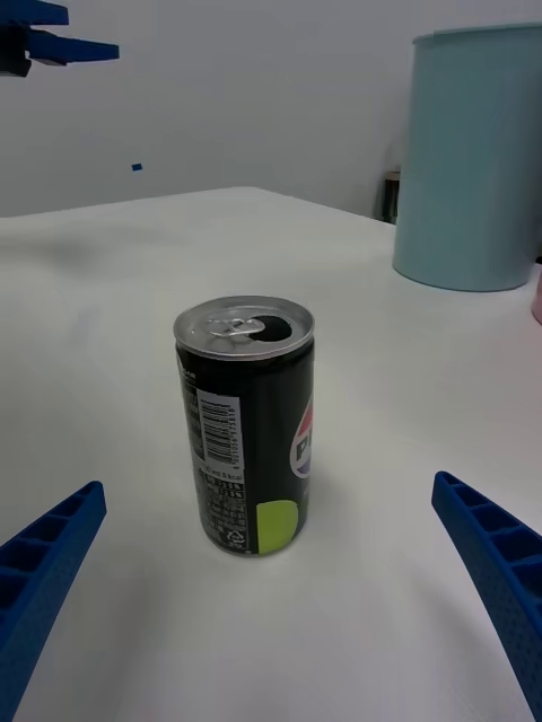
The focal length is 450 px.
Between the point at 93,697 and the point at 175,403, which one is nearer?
the point at 93,697

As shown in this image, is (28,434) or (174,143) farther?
(174,143)

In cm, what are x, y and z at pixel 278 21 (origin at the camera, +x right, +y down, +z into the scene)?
(3.8, -107.3, 136.9)

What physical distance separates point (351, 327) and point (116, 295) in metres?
0.245

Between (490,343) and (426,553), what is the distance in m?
0.223

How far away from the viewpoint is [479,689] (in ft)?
0.493

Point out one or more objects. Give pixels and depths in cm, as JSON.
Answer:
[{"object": "barcode", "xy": [221, 432], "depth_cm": 16.0}]

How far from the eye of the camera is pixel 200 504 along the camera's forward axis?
19.6 cm

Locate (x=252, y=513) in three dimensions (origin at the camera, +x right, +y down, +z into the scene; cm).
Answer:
(-0.6, 6.1, 18.0)

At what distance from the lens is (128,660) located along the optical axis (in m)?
0.160

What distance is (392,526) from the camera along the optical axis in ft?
0.686

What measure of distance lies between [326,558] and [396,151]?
2.000m

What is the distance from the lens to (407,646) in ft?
0.533

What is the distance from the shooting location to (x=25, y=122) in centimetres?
114.1

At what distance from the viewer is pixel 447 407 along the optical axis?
0.941 feet

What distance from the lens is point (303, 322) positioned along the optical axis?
0.545 ft

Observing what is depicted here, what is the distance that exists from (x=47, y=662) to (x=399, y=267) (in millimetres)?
466

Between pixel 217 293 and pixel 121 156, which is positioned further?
pixel 121 156
